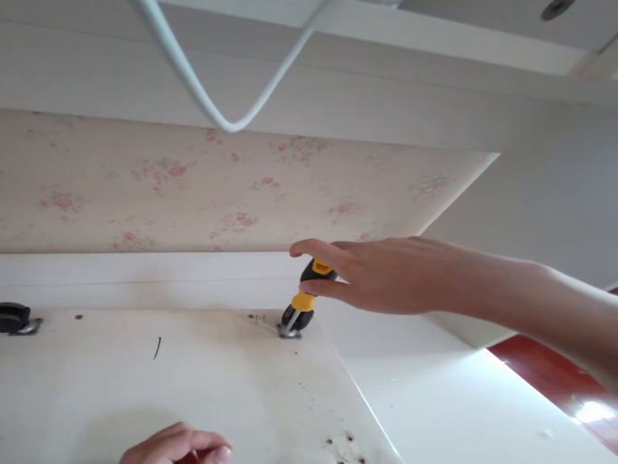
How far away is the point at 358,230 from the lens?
30.98 inches

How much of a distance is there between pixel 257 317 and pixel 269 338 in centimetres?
5.1

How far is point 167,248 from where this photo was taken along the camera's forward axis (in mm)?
553

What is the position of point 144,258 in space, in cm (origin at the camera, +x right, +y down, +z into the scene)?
(-33.8, 6.9, 52.5)

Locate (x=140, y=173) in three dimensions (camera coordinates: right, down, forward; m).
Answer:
(-0.266, -0.130, 0.419)

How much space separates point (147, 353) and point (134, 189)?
1.140ft

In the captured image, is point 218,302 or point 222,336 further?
point 218,302

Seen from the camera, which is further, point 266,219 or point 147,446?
point 266,219

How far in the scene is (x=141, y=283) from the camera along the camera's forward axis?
49.3 centimetres

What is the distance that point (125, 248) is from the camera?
1.663ft

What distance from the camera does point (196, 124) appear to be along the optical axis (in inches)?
16.17

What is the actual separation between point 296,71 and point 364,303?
382 mm

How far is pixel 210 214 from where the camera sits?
541 mm

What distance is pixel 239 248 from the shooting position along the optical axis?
643 mm

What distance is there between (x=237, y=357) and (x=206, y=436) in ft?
0.498

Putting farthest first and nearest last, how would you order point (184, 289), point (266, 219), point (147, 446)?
point (266, 219), point (184, 289), point (147, 446)

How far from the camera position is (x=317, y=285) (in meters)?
0.277

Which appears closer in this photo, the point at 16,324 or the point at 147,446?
the point at 147,446

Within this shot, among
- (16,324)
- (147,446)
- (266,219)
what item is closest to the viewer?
(147,446)

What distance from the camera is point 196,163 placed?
0.455 meters

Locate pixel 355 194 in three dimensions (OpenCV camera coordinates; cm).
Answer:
(8.6, -9.9, 67.8)

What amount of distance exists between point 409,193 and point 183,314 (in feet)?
1.948

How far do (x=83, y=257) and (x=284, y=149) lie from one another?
18.59 inches
